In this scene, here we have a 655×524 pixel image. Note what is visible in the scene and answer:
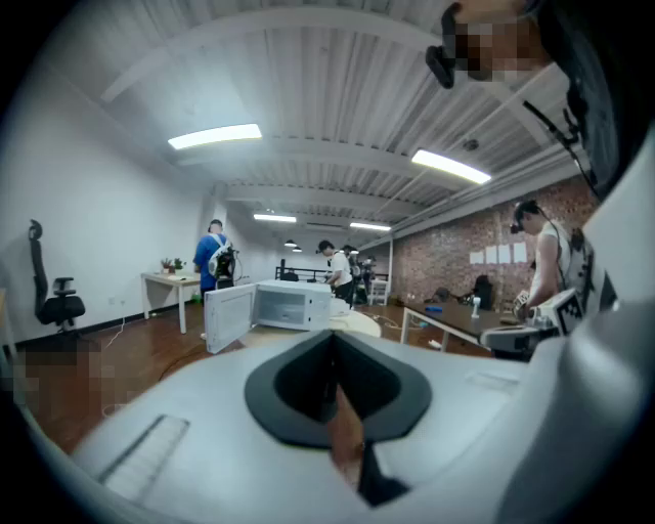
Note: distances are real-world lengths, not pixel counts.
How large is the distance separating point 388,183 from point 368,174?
1.729 feet

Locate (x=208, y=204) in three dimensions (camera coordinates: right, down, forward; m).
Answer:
(-2.740, -1.188, 2.903)

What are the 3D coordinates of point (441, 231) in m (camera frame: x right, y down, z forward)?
(2.655, -0.569, 3.116)

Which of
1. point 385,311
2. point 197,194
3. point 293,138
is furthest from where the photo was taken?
point 385,311

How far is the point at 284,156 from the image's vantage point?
1887 millimetres

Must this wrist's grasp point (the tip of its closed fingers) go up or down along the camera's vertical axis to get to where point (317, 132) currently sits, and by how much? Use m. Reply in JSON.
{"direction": "up", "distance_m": 1.720}

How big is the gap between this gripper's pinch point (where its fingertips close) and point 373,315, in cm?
367.8

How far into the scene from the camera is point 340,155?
189.7cm

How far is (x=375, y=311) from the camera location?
3716mm

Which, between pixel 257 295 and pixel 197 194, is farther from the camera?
pixel 197 194

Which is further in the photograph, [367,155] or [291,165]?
[291,165]

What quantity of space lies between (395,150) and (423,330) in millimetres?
3080

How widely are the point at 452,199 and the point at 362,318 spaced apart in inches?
109.63

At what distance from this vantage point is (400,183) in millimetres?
2814

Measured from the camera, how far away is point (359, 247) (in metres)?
5.493

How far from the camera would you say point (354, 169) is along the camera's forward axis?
254.7cm

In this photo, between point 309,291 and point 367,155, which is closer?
point 309,291

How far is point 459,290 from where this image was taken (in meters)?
2.487

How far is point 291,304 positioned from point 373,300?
173.44 inches

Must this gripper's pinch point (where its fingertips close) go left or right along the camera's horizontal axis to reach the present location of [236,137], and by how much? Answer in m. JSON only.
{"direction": "left", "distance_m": 0.927}

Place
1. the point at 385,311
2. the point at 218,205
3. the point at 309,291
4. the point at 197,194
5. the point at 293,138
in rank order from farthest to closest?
the point at 385,311 → the point at 218,205 → the point at 197,194 → the point at 293,138 → the point at 309,291

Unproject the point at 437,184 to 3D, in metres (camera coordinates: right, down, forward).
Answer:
(1.789, -1.171, 2.082)

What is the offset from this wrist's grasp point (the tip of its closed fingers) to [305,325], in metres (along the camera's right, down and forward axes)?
(-0.130, 0.323, 0.671)

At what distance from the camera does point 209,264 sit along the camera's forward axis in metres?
1.488

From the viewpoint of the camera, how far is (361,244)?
5509mm

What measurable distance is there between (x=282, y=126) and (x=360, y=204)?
91.15 inches

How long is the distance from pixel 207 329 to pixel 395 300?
5138 millimetres
